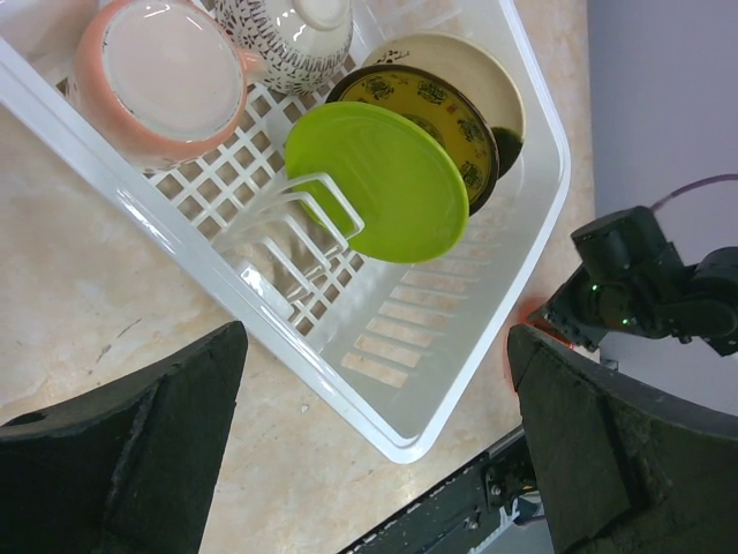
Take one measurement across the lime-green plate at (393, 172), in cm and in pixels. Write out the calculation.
Real span: about 14.3 cm
Edges: (318, 109), (445, 252)
Span in pixels = sqrt((445 - 318)^2 + (252 - 109)^2) = 191 px
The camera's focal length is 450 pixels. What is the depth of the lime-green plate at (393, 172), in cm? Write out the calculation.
Depth = focal length * real span / span in pixels = 450 * 14.3 / 191 = 33.7 cm
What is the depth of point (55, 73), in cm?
28.2
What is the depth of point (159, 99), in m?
0.23
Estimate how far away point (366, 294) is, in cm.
43.9
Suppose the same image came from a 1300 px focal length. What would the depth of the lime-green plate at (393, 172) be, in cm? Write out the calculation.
Depth = focal length * real span / span in pixels = 1300 * 14.3 / 191 = 97.3 cm
